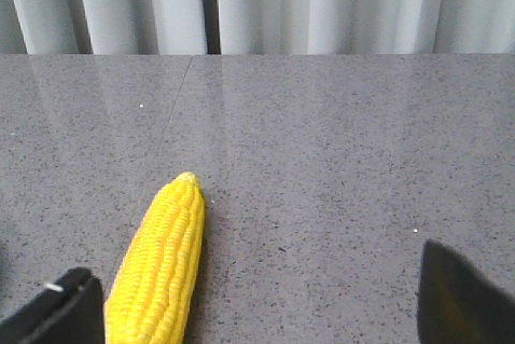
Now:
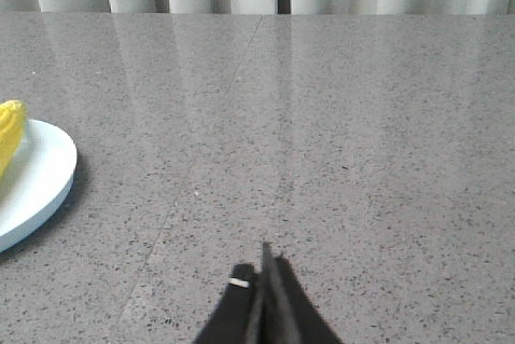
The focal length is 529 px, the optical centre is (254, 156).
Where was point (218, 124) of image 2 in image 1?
[146, 198]
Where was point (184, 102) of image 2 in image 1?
[109, 171]
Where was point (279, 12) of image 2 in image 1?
[209, 52]
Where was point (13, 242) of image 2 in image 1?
out of view
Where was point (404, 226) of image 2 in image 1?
[344, 323]
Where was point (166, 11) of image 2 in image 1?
[88, 52]
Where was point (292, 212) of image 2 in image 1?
[228, 312]
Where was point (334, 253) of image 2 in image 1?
out of view
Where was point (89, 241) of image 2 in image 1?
out of view
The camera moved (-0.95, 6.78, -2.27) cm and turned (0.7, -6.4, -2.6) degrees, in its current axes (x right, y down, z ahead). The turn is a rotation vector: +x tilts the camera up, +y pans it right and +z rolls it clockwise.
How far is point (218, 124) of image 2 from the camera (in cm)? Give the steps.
In image 1: (146, 198)
Lens distortion: small
Without the rotation = (146, 198) rotated by (-0.7, 6.4, 2.6) degrees = (204, 200)
Parallax in y = 200 - 124 = 76 px
Pixels from centre = 200 - 156 = 44 px
Depth = (focal length · move down - pixels from centre · move ahead) / parallax = (529 · 6.78 - 44 · (-2.27)) / 76 = (3586.62 - (-99.88)) / 76 = 3686.5 / 76 = 48.5 cm
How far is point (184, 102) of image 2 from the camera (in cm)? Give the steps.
In image 1: (109, 171)
Lens distortion: small
Without the rotation = (109, 171) rotated by (-0.7, 6.4, 2.6) degrees = (170, 172)
Parallax in y = 172 - 102 = 70 px
Pixels from centre = 172 - 156 = 16 px
Depth = (focal length · move down - pixels from centre · move ahead) / parallax = (529 · 6.78 - 16 · (-2.27)) / 70 = (3586.62 - (-36.32)) / 70 = 3622.94 / 70 = 51.8 cm
